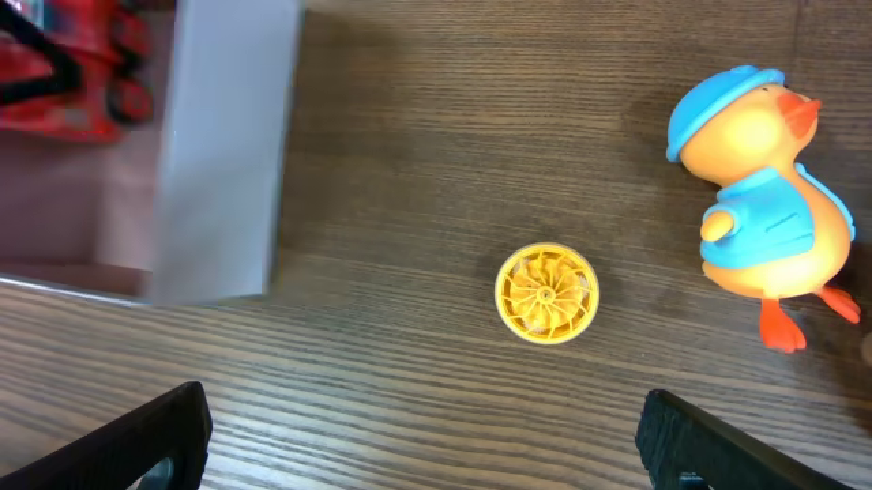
Q: Can you tell whether the small yellow ribbed disc is broader than 3 cm? (Y/N)
A: Y
Q: What distance separates the blue cap at pixel (711, 104) from the small yellow ribbed disc at pixel (545, 291)?
A: Roughly 11.2 cm in a straight line.
Q: Say the depth of the small yellow ribbed disc.
A: That's 22.1 cm.
